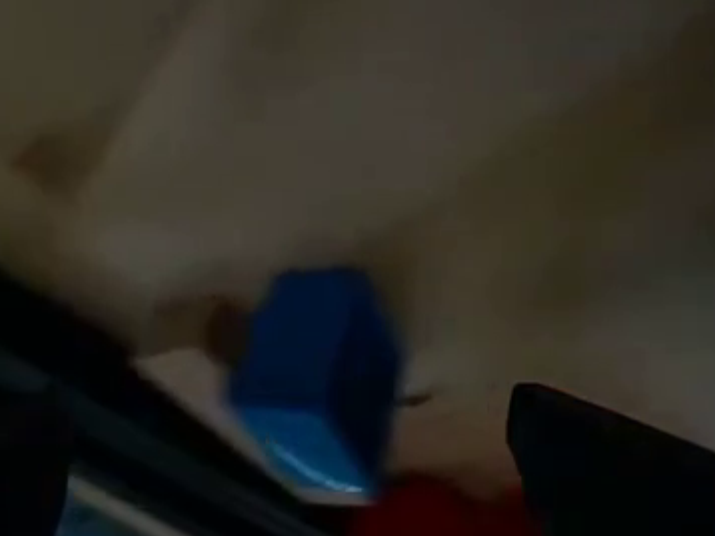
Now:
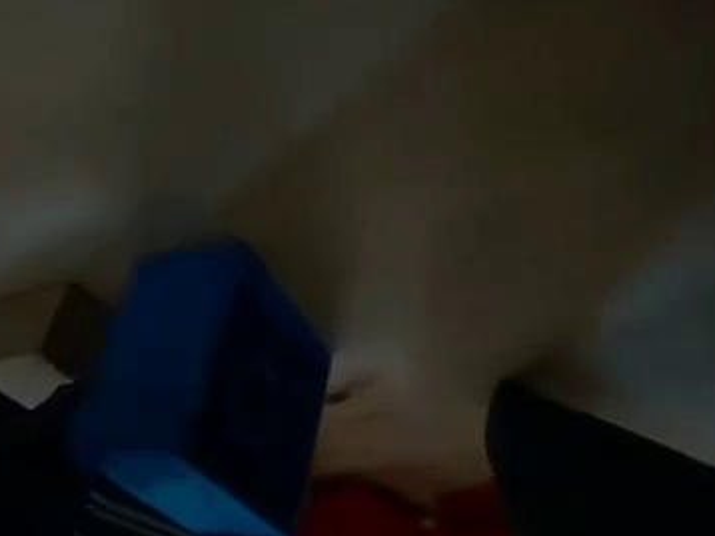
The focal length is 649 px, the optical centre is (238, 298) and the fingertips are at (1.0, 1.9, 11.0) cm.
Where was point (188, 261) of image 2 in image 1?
[319, 286]
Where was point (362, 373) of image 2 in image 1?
[438, 383]
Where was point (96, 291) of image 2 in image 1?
[238, 305]
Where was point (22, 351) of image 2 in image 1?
[187, 346]
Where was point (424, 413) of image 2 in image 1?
[486, 418]
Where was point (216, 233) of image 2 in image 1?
[341, 268]
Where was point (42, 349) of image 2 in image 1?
[203, 345]
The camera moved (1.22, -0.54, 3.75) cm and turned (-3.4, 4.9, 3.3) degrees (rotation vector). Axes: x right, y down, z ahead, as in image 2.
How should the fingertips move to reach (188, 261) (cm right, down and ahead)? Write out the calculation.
Same point in image 1: (319, 286)
Lens distortion: small
With the camera's turn undone = (319, 286) rotated by (3.4, -4.9, -3.3) degrees = (261, 245)
Disparity in x = 261 - 188 = 73 px
Pixels from centre = 261 - 238 = 23 px
Depth = (focal length * move right - pixels from centre * move ahead) / disparity = (649 * 1.22 - 23 * 3.75) / 73 = (791.78 - 86.25) / 73 = 705.53 / 73 = 9.7 cm
Right of the camera = (x - centre x) * depth / focal length = (188 - 238) * 9.7 / 649 = -0.7 cm
Down from the camera = (y - centre y) * depth / focal length = (261 - 298) * 9.7 / 649 = -0.6 cm
From the fingertips = (right, down, depth) - fingertips = (-0.7, -0.6, 9.7) - (1.0, 1.9, 11.0) = (-1.7, -2.5, -1.3) cm
Between the fingers? no
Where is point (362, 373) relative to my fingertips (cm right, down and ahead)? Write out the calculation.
Same point in image 1: (438, 383)
Lens distortion: small
With the camera's turn undone = (438, 383) rotated by (3.4, -4.9, -3.3) degrees = (381, 333)
Disparity in y = 333 - 373 = -40 px
Pixels from centre = 333 - 298 = 35 px
Depth = (focal length * move down - pixels from centre * move ahead) / disparity = (649 * (-0.54) - 35 * 3.75) / (-40) = (-350.46 - 131.25) / (-40) = -481.71 / (-40) = 12.0 cm
Right of the camera = (x - centre x) * depth / focal length = (362 - 238) * 12.0 / 649 = 2.3 cm
Down from the camera = (y - centre y) * depth / focal length = (373 - 298) * 12.0 / 649 = 1.4 cm
From the fingertips = (right, down, depth) - fingertips = (2.3, 1.4, 12.0) - (1.0, 1.9, 11.0) = (1.3, -0.5, 1.0) cm
Between the fingers? maybe
